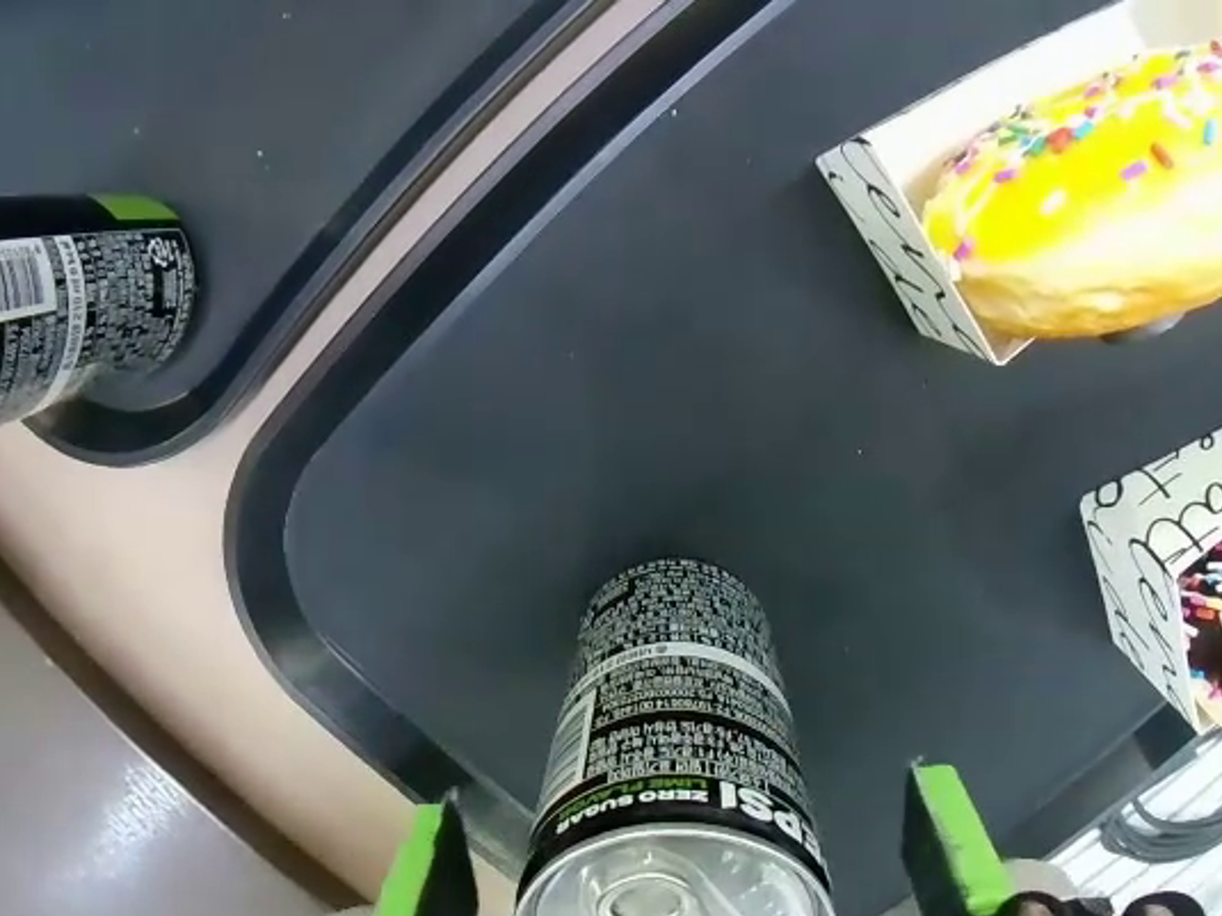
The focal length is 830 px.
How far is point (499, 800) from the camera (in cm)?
25.2
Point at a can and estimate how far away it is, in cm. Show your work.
Position in the image: (679, 764)
Edges: (531, 837), (800, 772)
Apparent size = √((800 − 531)² + (837 − 772)²) = 277 px
Physical size ≈ 4.6 cm
Depth = focal length × physical size / apparent size = 830 × 4.6 / 277 = 13.8 cm
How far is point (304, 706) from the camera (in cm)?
23.4
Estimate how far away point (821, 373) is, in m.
0.20
